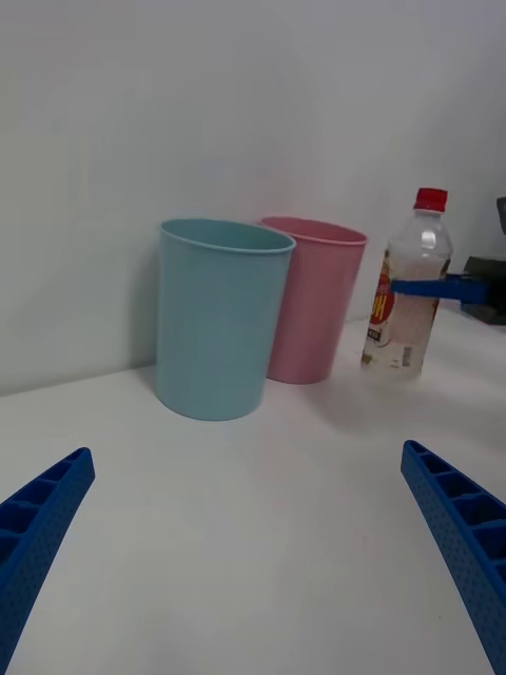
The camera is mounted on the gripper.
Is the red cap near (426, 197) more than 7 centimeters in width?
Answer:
nope
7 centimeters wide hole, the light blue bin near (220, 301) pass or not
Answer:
nope
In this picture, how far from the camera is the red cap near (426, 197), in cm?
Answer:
49.9 centimeters.
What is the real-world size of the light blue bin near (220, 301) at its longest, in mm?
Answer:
It's about 255 millimeters long.
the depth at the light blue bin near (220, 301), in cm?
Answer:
42.7 centimeters from the camera.
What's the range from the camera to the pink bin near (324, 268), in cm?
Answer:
Close to 51.9 centimeters.
